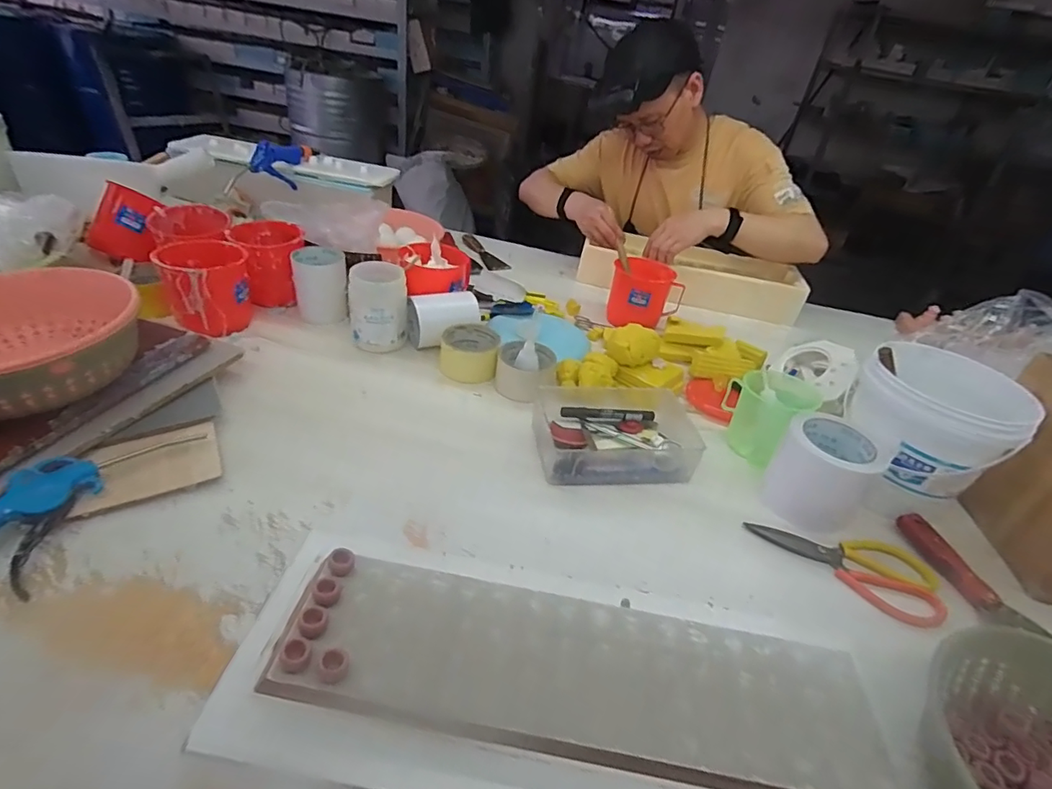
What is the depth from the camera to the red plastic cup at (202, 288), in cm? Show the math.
Opposite edges: (151, 262), (248, 262)
Physical size across the line of sight ≈ 14.5 cm
Apparent size = 248 − 151 = 97 px
Focal length ≈ 510 px
Depth = focal length × physical size ÷ apparent size = 510 × 14.5 ÷ 97 = 76.2 cm
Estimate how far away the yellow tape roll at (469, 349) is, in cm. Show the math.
Opposite edges: (439, 352), (498, 352)
Physical size across the line of sight ≈ 9.0 cm
Apparent size = 498 − 439 = 59 px
Depth = focal length × physical size ÷ apparent size = 510 × 9.0 ÷ 59 = 77.8 cm
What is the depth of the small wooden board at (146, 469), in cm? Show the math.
Opposite edges: (67, 517), (222, 471)
Physical size across the line of sight ≈ 17.0 cm
Apparent size = √((222 − 67)² + (517 − 471)²) = 162 px
Depth = focal length × physical size ÷ apparent size = 510 × 17.0 ÷ 162 = 53.5 cm
